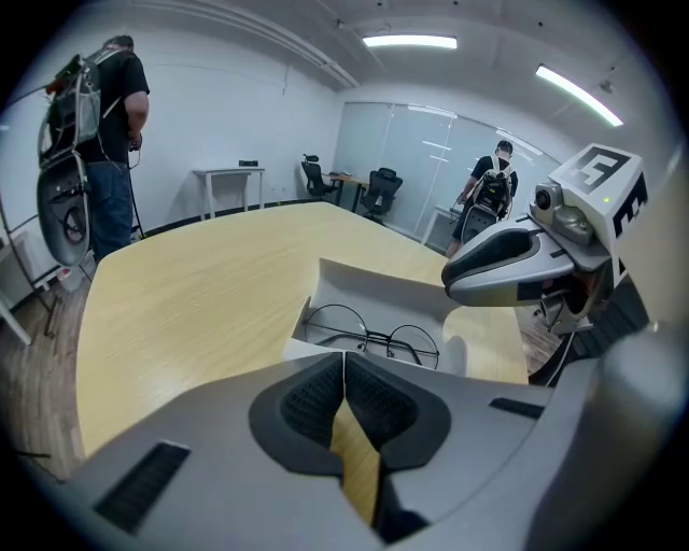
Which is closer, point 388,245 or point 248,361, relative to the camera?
point 248,361

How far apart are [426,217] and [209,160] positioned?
385.0cm

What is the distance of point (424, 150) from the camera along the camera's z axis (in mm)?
2459

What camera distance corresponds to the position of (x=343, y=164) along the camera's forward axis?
10.972ft

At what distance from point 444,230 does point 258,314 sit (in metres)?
3.495

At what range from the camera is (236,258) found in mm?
205

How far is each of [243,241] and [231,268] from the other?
75 millimetres

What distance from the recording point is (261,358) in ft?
0.382

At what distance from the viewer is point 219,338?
0.383 ft

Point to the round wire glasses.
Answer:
[370, 338]

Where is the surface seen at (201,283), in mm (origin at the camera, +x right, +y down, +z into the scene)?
(-167, 13, 156)

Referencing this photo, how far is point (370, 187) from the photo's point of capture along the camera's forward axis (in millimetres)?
2713

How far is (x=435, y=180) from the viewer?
2.604m

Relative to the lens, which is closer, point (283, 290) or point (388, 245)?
point (283, 290)

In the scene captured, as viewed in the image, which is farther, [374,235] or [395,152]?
[395,152]

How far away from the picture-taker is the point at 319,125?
2.726 meters

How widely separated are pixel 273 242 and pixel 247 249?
0.047 m

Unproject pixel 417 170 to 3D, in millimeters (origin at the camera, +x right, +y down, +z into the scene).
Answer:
(1417, -1968, 2694)

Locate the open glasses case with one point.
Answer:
(366, 285)
